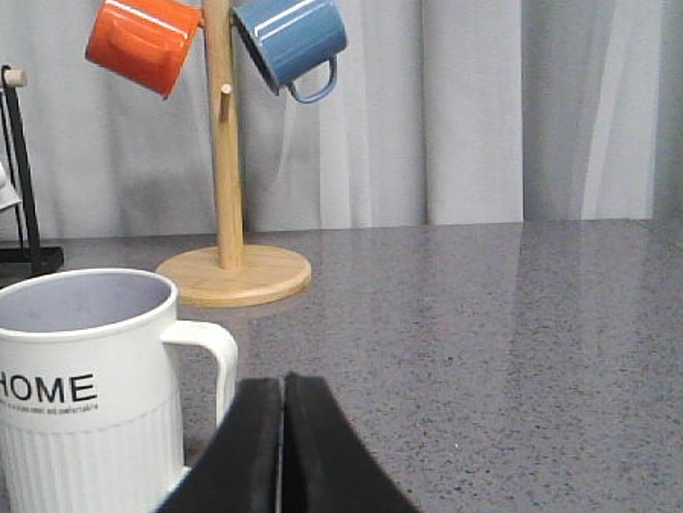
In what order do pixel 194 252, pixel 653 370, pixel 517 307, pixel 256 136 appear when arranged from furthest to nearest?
pixel 256 136, pixel 194 252, pixel 517 307, pixel 653 370

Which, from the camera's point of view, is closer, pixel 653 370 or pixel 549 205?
pixel 653 370

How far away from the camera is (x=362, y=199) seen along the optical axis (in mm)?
753

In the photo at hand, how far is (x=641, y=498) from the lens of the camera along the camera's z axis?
34.1cm

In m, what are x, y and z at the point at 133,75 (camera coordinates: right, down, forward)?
(-0.154, -0.134, 0.545)

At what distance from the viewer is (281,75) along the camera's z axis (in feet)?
1.81

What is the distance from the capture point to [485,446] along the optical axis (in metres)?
0.38

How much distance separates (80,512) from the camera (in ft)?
0.96

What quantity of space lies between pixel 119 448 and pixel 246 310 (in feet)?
0.88

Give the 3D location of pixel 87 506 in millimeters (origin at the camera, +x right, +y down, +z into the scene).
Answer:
(-101, 99, 293)

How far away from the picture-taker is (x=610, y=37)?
698 mm

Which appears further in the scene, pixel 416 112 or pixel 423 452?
pixel 416 112

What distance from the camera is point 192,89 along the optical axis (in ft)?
2.38

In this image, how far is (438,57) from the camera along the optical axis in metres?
0.71

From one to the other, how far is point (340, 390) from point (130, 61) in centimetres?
28.3

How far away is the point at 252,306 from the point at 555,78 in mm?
374

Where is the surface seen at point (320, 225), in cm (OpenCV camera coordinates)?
(-2.1, -3.2, 75.7)

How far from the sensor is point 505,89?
72.5 cm

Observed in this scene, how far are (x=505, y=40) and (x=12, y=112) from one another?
43.9 centimetres

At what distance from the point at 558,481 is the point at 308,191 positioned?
0.45 metres

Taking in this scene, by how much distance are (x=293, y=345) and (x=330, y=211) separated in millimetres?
274

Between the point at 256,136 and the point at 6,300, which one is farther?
the point at 256,136

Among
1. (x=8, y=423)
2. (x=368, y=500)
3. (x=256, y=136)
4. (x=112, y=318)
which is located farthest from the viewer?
(x=256, y=136)
